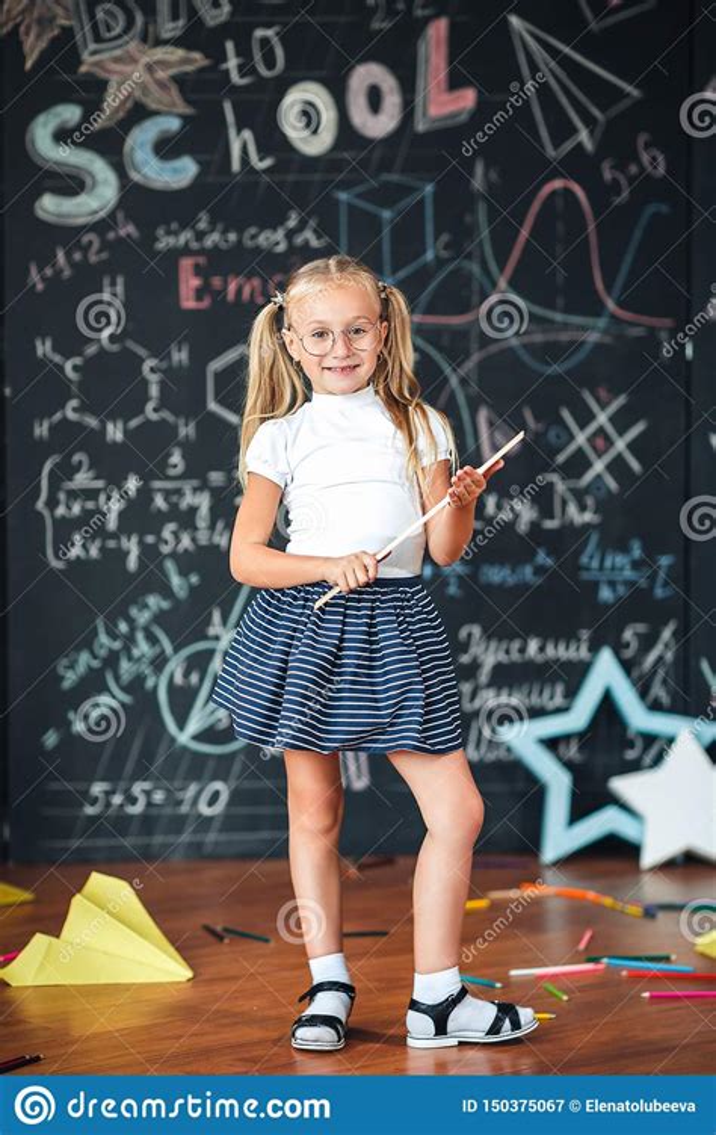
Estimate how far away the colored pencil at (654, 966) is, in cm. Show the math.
Edges: (604, 963), (694, 969)
Actual size across the view ≈ 16.0 cm
Apparent size = √((694 - 604)² + (969 - 963)²) = 90 px
Focal length ≈ 1560 px
Distance from the camera = focal length × actual size / apparent size = 1560 × 16.0 / 90 = 277.3 cm
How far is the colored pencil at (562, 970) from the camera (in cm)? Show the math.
Edges: (508, 975), (606, 966)
Actual size across the view ≈ 17.1 cm
Apparent size = √((606 - 508)² + (975 - 966)²) = 98 px
Distance from the camera = focal length × actual size / apparent size = 1560 × 17.1 / 98 = 272.2 cm
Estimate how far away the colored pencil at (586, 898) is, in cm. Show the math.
Edges: (520, 885), (652, 913)
Actual size across the view ≈ 28.8 cm
Apparent size = √((652 - 520)² + (913 - 885)²) = 135 px
Distance from the camera = focal length × actual size / apparent size = 1560 × 28.8 / 135 = 332.8 cm
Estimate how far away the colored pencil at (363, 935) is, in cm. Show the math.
Edges: (343, 934), (388, 934)
Actual size across the view ≈ 8.7 cm
Apparent size = 388 - 343 = 45 px
Distance from the camera = focal length × actual size / apparent size = 1560 × 8.7 / 45 = 301.6 cm
